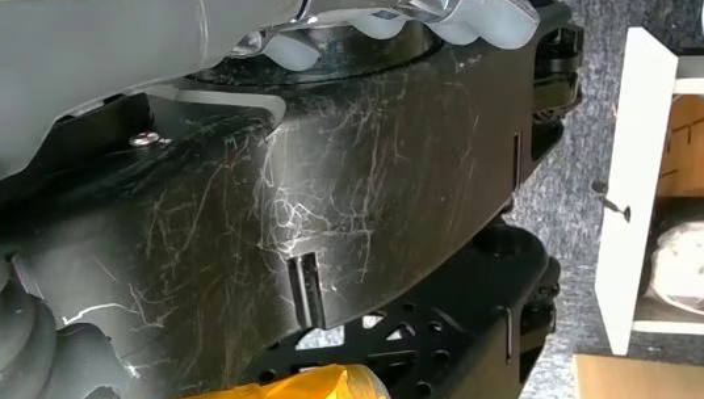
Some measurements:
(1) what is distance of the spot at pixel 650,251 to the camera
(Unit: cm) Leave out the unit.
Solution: 71.4
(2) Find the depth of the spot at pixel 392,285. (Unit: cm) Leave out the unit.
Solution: 23.2
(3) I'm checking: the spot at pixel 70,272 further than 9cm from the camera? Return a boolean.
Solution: True
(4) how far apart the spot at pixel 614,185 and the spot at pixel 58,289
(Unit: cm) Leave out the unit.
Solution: 75.0
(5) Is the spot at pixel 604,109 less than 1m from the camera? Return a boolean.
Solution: True
